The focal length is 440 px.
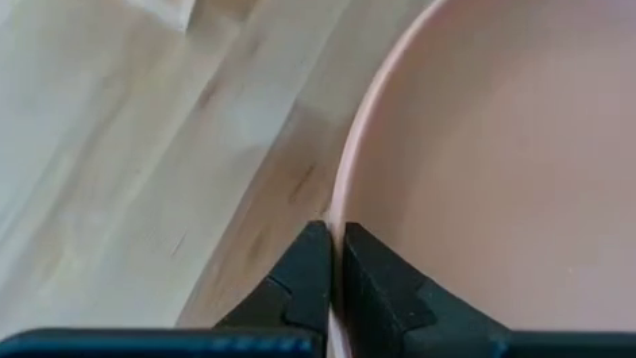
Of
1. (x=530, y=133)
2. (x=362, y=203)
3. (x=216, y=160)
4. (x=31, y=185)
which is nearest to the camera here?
(x=362, y=203)

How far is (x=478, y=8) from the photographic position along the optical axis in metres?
0.12

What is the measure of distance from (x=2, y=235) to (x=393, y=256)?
17.3 centimetres

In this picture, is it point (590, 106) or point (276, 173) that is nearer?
point (590, 106)

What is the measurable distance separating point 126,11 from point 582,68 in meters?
0.20

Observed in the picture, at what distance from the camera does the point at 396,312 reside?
2.58 inches

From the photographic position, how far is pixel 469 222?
13.4 centimetres

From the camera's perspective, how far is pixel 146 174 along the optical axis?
20.4 centimetres

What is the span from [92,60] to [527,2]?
183 millimetres

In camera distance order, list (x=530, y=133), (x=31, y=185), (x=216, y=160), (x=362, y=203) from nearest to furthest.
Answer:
(x=362, y=203)
(x=530, y=133)
(x=31, y=185)
(x=216, y=160)

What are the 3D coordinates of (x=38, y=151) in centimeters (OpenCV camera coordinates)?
(-12.4, -1.2, 18.6)

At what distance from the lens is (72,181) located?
7.50 inches

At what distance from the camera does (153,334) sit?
0.117 ft

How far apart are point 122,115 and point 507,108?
0.542 ft

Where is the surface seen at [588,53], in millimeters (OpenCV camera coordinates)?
(85, -39, 139)

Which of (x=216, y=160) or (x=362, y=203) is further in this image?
(x=216, y=160)

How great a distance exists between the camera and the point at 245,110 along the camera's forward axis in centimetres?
22.8

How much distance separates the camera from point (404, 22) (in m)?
0.28

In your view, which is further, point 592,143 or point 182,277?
point 182,277

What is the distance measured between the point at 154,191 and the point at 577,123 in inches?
6.84

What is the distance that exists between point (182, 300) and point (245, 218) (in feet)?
0.16

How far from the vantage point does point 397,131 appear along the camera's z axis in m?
0.12

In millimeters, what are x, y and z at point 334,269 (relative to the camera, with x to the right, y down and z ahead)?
(3, 18, 90)
